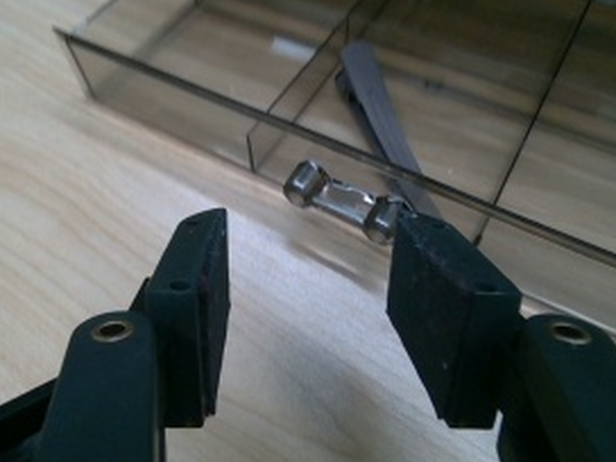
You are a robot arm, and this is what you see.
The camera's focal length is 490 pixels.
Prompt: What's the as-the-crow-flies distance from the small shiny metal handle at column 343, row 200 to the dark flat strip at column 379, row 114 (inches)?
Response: Roughly 2 inches in a straight line.

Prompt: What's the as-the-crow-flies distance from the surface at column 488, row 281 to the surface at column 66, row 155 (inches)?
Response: Roughly 6 inches in a straight line.

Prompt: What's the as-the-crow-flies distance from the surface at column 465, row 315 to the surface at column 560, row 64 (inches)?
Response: Roughly 6 inches in a straight line.

